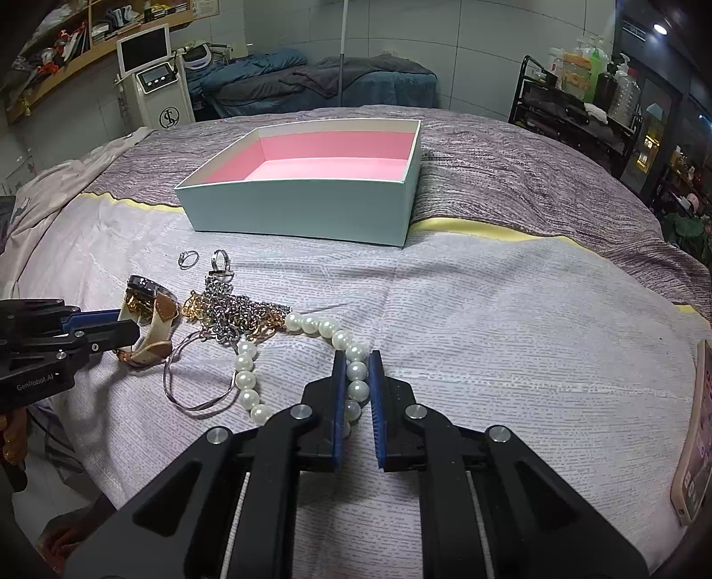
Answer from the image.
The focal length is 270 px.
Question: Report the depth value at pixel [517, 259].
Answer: roughly 15.6cm

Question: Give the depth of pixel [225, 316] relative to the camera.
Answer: roughly 15.4cm

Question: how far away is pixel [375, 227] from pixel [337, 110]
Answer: roughly 44.1cm

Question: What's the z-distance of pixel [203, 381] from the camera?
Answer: roughly 12.5cm

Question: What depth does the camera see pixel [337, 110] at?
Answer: roughly 47.5cm

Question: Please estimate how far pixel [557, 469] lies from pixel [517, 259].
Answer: roughly 12.8cm

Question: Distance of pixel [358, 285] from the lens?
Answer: roughly 16.0cm

